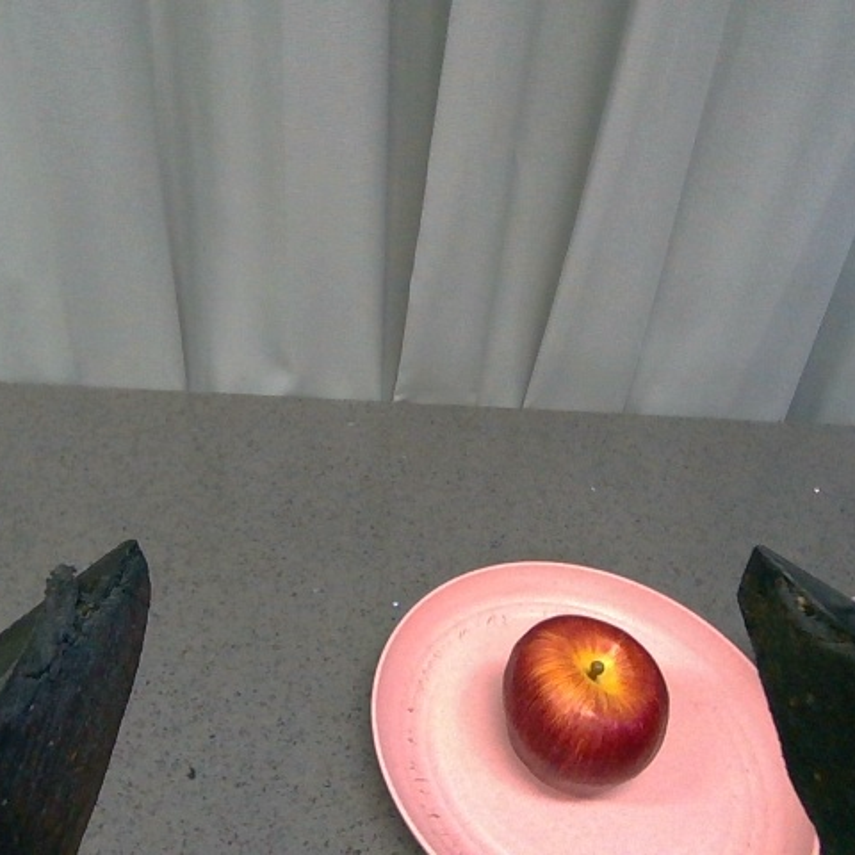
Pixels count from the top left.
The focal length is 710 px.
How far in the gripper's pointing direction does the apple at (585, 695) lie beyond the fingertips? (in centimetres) 15.0 centimetres
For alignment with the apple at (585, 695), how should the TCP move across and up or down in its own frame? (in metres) 0.090 metres to the right and 0.205 metres down
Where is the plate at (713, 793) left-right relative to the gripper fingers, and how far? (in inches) 6.6 inches to the right
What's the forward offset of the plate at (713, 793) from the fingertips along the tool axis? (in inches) 5.7 inches
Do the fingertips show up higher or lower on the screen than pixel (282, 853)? higher
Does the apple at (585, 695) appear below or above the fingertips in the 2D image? below
